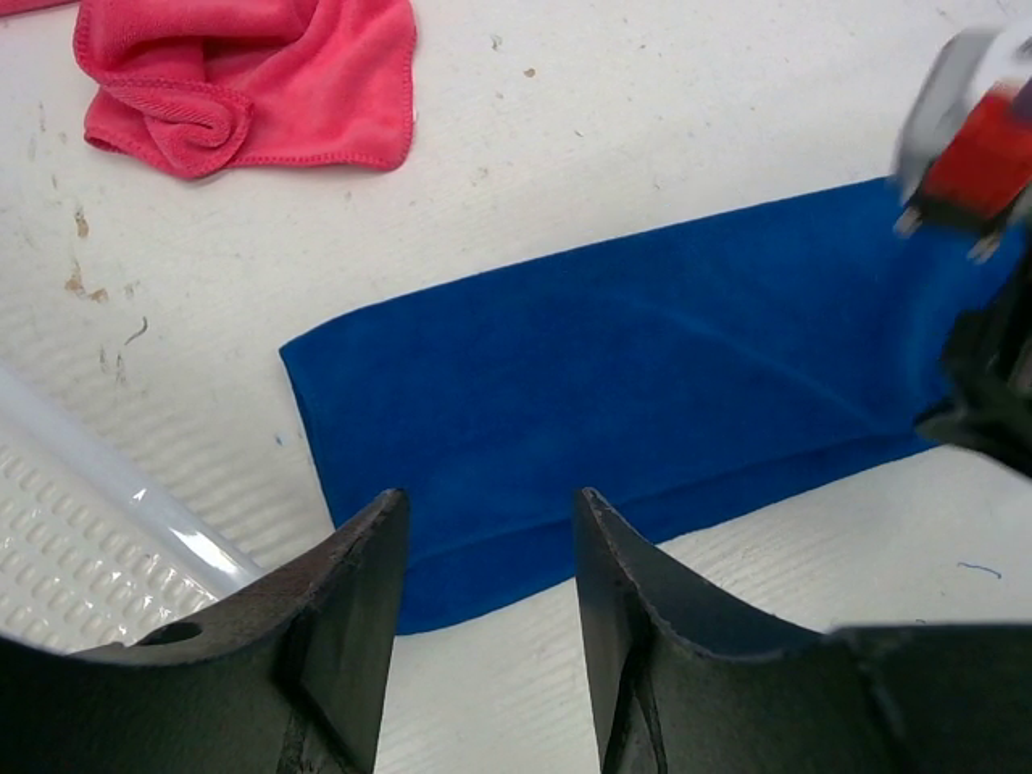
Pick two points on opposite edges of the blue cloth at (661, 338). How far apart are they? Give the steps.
Physical size ≈ 15.6 cm
Opposite edges: (631, 237), (717, 521)
Apparent size = √((717 - 631)² + (521 - 237)²) = 297 px
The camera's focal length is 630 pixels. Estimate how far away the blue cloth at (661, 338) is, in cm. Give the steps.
Distance = focal length × physical size / apparent size = 630 × 15.6 / 297 = 33.1 cm
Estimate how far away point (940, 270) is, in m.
0.355
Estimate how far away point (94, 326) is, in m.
0.310
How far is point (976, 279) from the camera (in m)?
0.356
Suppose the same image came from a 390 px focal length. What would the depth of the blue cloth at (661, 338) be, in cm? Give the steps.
Distance = focal length × physical size / apparent size = 390 × 15.6 / 297 = 20.5 cm
